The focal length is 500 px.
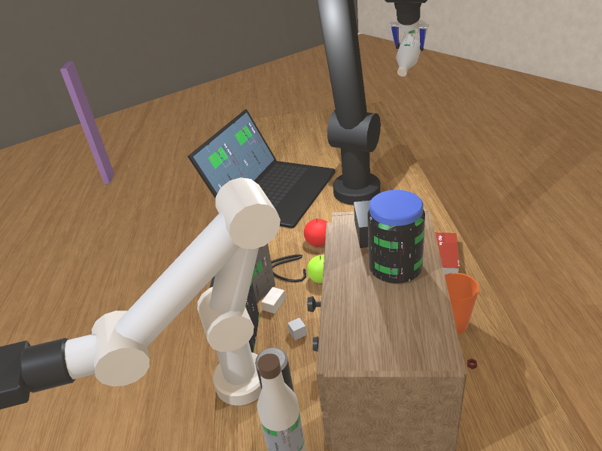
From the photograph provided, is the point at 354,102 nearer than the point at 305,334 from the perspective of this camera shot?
No

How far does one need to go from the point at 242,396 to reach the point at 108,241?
6.325 feet

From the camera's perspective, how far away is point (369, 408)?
27.91 inches

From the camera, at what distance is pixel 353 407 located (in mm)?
710

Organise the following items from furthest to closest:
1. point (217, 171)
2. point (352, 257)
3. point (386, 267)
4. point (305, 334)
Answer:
point (217, 171) → point (305, 334) → point (352, 257) → point (386, 267)

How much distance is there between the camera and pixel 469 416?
2.757 ft

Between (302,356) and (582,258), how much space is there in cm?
165.2

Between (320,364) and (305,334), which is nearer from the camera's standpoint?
(320,364)

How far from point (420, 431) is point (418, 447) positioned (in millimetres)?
44

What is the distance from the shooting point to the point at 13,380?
2.289 ft

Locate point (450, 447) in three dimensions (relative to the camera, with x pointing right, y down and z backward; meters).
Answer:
(0.222, 0.331, -0.750)

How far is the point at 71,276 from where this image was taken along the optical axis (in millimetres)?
2380

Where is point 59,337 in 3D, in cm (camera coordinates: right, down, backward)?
(-98.6, 46.0, -206.3)

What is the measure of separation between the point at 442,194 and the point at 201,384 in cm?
154.8

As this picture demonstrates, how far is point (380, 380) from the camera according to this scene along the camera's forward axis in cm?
67.1

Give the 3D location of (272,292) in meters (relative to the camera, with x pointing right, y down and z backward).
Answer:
(-0.061, 0.145, -1.097)

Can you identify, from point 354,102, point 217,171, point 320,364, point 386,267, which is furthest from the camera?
point 217,171

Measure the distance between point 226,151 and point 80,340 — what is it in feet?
2.64

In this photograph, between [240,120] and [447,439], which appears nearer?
[447,439]

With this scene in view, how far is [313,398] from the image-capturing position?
0.90 metres

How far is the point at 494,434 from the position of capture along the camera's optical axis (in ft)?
2.66

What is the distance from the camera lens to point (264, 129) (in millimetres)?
1840

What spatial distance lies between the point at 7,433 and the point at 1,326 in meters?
0.59
